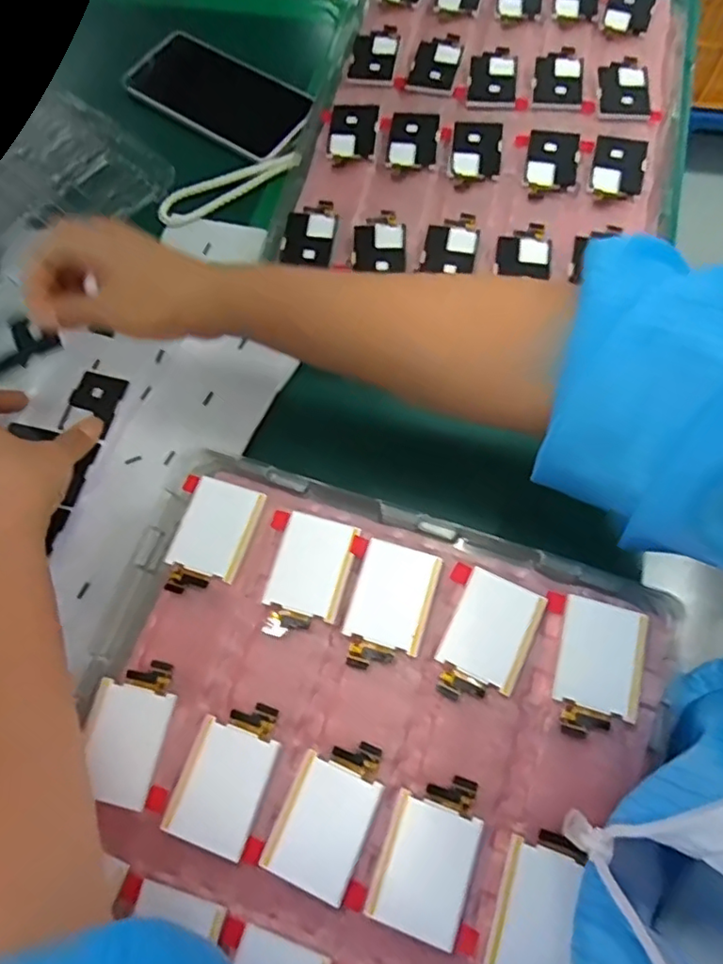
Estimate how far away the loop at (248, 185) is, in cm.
44.7
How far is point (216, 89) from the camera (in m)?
0.472
